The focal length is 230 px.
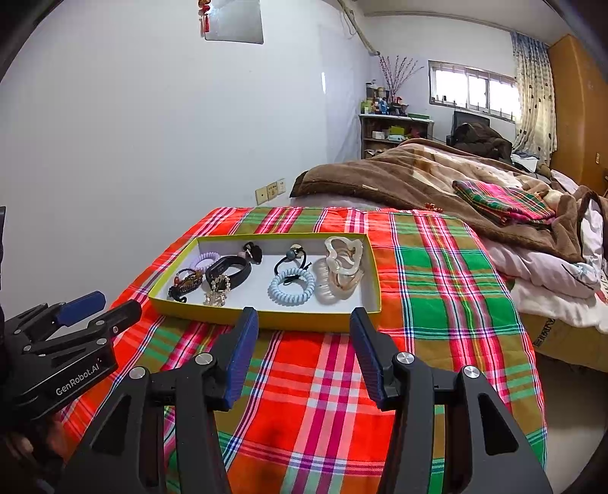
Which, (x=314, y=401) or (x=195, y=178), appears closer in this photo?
(x=314, y=401)

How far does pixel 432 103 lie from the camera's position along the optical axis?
5.987ft

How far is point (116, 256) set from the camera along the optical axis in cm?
70.5

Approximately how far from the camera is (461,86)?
1.554 metres

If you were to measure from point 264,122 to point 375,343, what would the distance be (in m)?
1.320

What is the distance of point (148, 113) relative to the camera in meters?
0.629

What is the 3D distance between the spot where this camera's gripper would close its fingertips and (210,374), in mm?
68

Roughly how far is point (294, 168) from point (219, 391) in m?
1.525

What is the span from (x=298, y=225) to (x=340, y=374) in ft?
0.913

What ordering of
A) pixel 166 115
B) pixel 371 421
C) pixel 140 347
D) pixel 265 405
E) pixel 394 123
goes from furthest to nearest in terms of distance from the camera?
pixel 394 123, pixel 166 115, pixel 140 347, pixel 265 405, pixel 371 421

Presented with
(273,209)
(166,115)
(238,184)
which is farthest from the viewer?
(238,184)

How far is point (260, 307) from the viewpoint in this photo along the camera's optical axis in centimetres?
26.5

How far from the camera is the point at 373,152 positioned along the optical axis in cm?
218.4

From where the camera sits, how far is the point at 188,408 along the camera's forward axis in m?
0.052

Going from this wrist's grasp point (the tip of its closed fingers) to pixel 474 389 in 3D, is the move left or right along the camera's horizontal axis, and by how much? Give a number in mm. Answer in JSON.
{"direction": "right", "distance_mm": 56}

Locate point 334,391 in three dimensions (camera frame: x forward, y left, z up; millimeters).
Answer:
(177, -28, -119)

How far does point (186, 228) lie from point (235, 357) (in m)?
1.024

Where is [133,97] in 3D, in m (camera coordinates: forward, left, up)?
(0.549, 0.633, 0.590)

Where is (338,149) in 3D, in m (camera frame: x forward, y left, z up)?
(1.841, -0.306, 0.894)

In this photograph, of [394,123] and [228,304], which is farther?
[394,123]

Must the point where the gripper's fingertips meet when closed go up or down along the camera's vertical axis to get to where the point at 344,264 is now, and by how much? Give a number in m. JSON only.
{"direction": "up", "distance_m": 0.025}

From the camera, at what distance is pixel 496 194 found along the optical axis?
61.0cm

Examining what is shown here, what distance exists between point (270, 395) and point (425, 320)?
0.176 m

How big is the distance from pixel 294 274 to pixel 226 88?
1057 mm

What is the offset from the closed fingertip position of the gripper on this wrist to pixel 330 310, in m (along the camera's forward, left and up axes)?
(0.125, -0.029, -0.025)

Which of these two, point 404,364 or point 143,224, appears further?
point 143,224

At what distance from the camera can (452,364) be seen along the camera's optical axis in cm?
17.5
